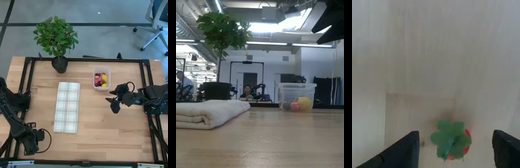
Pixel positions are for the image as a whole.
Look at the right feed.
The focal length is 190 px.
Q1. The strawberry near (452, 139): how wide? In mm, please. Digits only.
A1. 29

